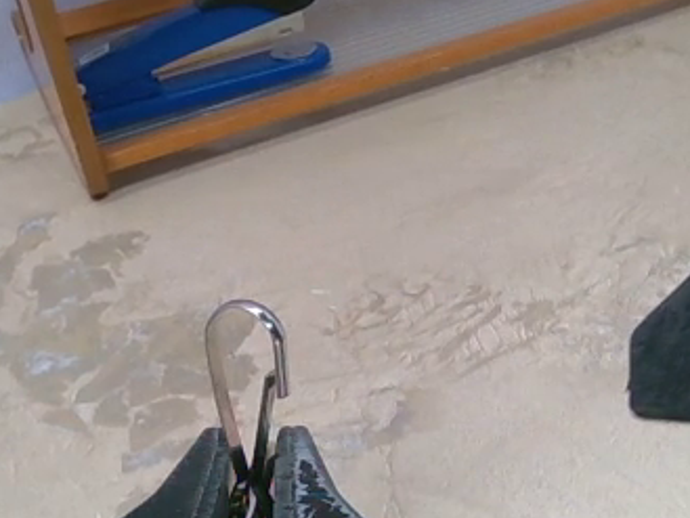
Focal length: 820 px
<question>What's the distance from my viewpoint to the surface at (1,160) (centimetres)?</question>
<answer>46.2 centimetres</answer>
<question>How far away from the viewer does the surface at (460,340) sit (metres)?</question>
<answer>0.339 metres</answer>
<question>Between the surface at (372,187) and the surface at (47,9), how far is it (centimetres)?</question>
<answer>17.4 centimetres</answer>
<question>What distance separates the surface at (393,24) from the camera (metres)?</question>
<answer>0.542 metres</answer>
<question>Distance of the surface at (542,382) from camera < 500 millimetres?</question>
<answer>yes</answer>
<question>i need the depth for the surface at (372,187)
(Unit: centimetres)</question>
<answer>42.3 centimetres</answer>
